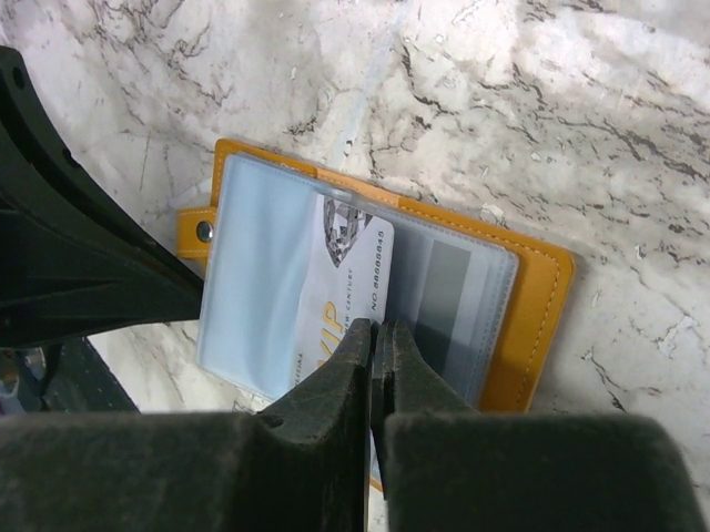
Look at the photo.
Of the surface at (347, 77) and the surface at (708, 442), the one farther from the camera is the surface at (347, 77).
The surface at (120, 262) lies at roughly 19.6 cm from the camera.
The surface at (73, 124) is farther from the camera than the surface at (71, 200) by 11.5 cm.
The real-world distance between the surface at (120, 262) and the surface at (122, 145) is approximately 10.9 cm.
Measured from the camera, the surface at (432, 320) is 14.7 cm away.
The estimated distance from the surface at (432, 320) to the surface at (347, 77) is 9.1 cm.
